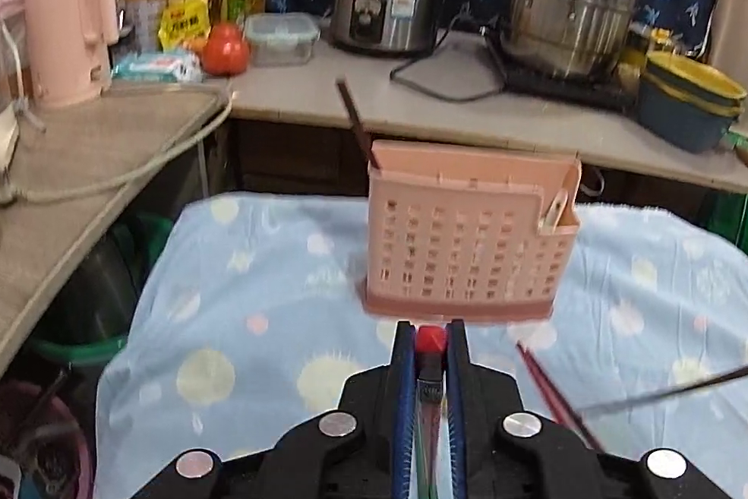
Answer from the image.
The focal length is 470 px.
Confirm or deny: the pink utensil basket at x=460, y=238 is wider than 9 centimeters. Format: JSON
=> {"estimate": true}
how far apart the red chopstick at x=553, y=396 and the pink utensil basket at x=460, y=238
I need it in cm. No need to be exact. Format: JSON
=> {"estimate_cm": 16}
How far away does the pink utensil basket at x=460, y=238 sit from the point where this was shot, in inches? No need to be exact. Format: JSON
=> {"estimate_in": 15}
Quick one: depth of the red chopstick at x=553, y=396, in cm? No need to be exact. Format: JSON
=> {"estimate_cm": 36}
